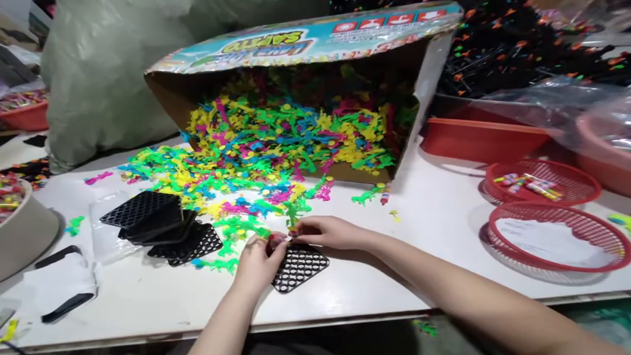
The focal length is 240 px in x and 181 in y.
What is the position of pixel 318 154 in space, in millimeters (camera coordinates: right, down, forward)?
(3, -64, 573)

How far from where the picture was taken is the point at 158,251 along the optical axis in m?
0.343

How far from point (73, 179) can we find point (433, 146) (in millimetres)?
976

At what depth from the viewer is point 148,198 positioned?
1.154 ft

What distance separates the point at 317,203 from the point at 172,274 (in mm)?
311

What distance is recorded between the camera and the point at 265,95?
1.831ft

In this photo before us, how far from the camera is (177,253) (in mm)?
338

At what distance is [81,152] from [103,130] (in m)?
0.145

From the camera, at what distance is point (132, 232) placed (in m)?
0.289

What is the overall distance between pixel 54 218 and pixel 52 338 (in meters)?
0.344

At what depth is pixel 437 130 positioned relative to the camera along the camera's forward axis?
0.581 meters

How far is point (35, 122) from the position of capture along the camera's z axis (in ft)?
3.058

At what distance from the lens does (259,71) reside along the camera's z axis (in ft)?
1.940

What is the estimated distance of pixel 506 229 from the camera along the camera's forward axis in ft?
1.317

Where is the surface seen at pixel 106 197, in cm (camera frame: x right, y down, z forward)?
(-50.7, 6.2, 49.8)

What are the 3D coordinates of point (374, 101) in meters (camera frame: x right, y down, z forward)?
(0.113, -0.199, 0.555)

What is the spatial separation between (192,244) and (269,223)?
14.5 cm
